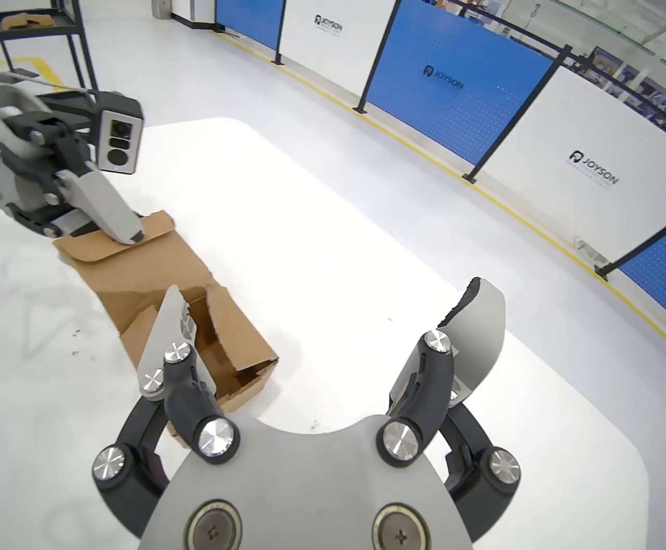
Input: Find the distance between the surface at [168, 192] and the camera. Use centimeters.
Output: 38.1 cm.
Input: How much farther from the camera is the surface at [213, 67] than the surface at [92, 519], in centimeters?
Output: 239.8 cm.
Input: Could you check if the surface at [351, 446] is closer to the camera than 4 cm? Write 1 for yes and 0 for no.
Output: 0
Input: Determine the additional camera distance of the surface at [142, 245] over the surface at [452, 417]. Use centimeters.
Output: 9.8 cm.
Input: Please estimate how far the surface at [142, 245] lies from the surface at [92, 519]. Use centimeters.
Output: 20.2 cm.
